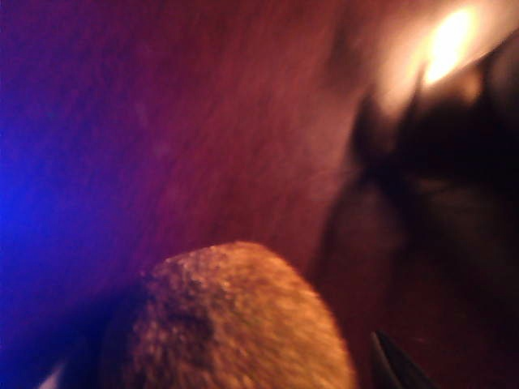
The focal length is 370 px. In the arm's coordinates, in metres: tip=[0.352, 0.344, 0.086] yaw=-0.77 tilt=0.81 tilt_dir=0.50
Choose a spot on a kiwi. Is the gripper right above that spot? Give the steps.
Kiwi: pixel (235, 320)
Where the gripper would land: (229, 336)
Error right in the picture ≈ 0.001 m
Error up in the picture ≈ 0.004 m
Picture right, in the arm's axes = (cos(yaw), sin(yaw)) = (cos(-0.77), sin(-0.77)) = (0.718, -0.696)
Picture up, in the arm's axes = (-sin(yaw), cos(yaw)) = (0.696, 0.718)
Move = error right × picture right + error up × picture up = 0.001 × (0.718, -0.696) + 0.004 × (0.696, 0.718) = (0.004, 0.002) m
Target = tip + move = (0.352, 0.344) + (0.004, 0.002) = (0.356, 0.346) m
Distance to move = √(0.004² + 0.002²) = 0.004 m
Lined up (within 0.02 m)? 0.004 < 0.02, so yes
